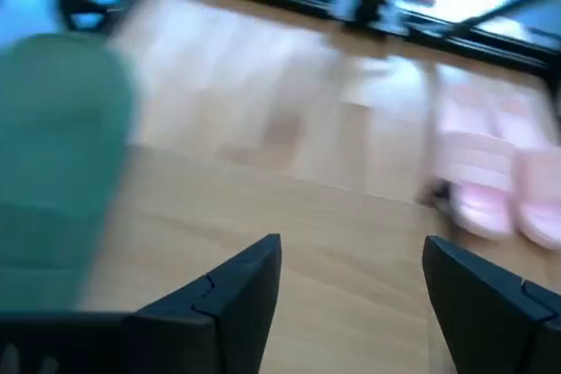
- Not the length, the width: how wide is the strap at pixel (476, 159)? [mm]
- Just about 86 millimetres.
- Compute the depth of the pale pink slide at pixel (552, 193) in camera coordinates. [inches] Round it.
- Roughly 16 inches.
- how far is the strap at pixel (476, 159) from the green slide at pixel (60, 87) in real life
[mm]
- Straight line: 410 millimetres.
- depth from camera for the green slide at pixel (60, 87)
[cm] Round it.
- It's about 21 centimetres away.
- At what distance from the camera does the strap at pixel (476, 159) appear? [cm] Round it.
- The strap at pixel (476, 159) sits about 41 centimetres away.
